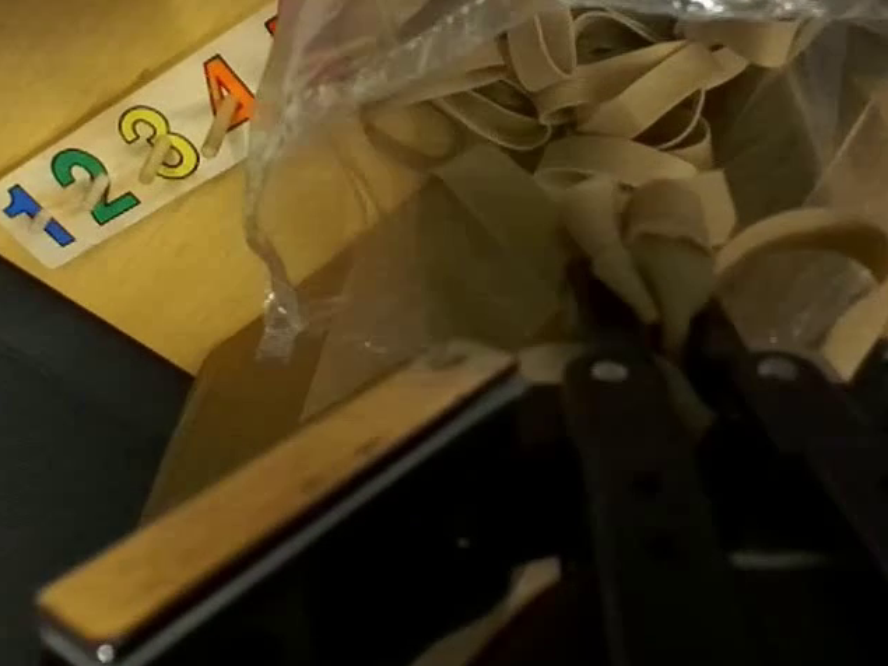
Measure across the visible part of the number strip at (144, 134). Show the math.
Actual span ≈ 5.3 cm
Edges: (122, 100), (183, 195)
Span in pixels = √((183 − 122)² + (195 − 100)²) = 113 px
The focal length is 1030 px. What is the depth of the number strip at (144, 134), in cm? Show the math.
Distance = focal length × actual span / span in pixels = 1030 × 5.3 / 113 = 48.3 cm
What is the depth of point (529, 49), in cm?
17.3
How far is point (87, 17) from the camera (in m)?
0.45
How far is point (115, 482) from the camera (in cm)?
53.5
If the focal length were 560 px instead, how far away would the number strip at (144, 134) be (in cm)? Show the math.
Distance = focal length × actual span / span in pixels = 560 × 5.3 / 113 = 26.3 cm
